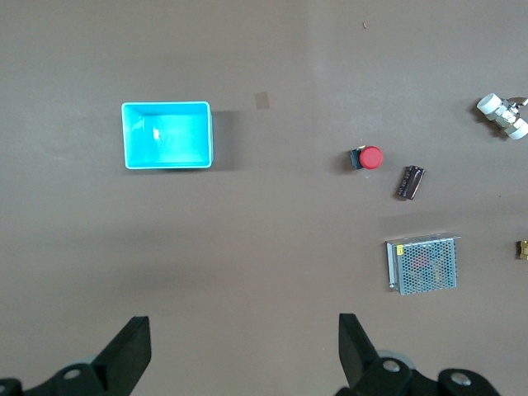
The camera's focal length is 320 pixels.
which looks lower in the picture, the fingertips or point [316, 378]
point [316, 378]
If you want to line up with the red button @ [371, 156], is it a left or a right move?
right
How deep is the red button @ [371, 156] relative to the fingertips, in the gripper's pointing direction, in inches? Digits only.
14.9
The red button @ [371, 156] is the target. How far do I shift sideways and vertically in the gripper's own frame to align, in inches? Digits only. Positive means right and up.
7.3, 4.1
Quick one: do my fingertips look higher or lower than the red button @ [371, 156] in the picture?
lower
